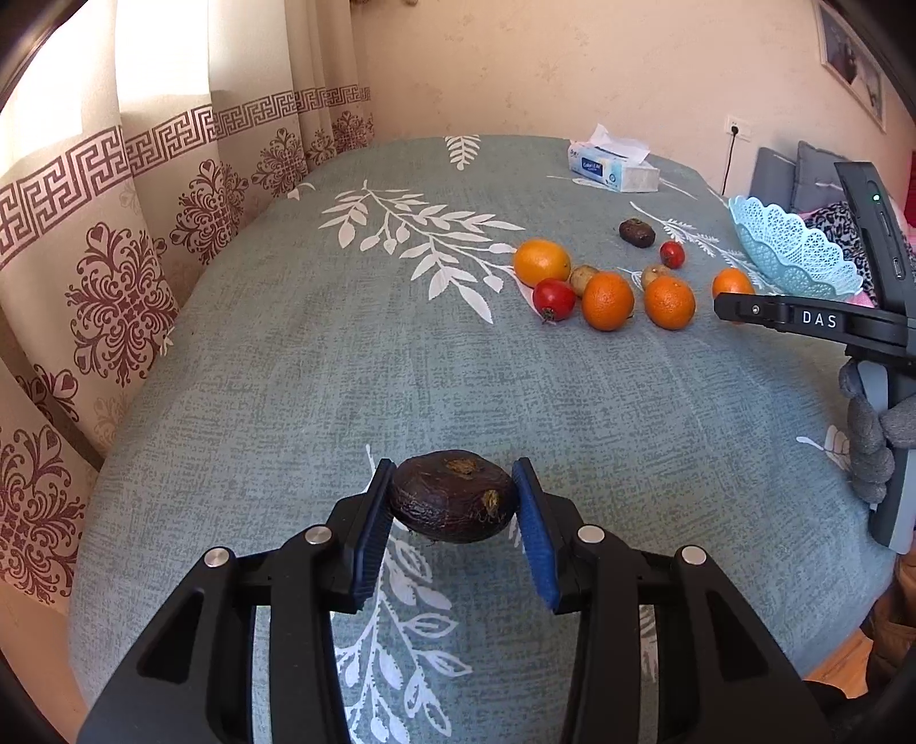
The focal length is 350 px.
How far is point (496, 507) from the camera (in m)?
0.10
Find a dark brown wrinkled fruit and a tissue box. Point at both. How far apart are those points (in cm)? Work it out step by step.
Dark brown wrinkled fruit: at (450, 494), depth ≈ 9.9 cm
Tissue box: at (628, 177), depth ≈ 40.1 cm
Gap across the image ≈ 40.8 cm
Depth gap = 40.1 − 9.9 = 30.2 cm
Straight-line distance = √(gap across the image² + depth gap²) = √(40.8² + 30.2²) = 50.8 cm
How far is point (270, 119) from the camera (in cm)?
42.0
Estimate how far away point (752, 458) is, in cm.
14.4
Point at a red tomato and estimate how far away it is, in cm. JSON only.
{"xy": [555, 298], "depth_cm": 21.7}
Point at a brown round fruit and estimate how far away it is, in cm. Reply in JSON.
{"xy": [580, 277], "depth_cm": 23.4}
